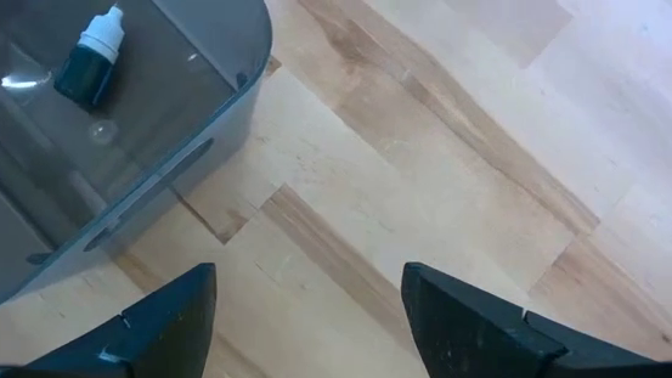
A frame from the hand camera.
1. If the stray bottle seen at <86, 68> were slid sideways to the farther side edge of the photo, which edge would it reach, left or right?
Right
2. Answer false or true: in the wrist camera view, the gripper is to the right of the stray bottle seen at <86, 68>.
True
